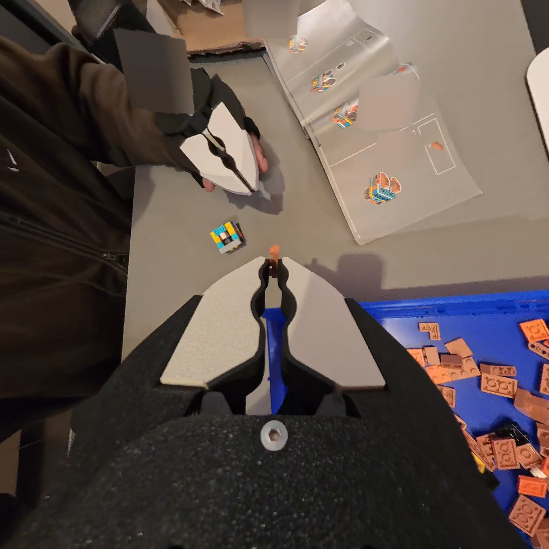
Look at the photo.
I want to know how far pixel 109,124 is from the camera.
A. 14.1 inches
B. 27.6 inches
A

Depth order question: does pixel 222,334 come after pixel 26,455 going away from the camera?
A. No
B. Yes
A

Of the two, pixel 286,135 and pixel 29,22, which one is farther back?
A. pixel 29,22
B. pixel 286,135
A

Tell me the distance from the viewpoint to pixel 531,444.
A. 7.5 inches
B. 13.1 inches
A

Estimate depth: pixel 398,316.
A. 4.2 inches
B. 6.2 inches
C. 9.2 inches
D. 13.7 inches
C

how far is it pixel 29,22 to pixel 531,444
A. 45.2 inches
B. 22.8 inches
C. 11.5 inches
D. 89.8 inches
A

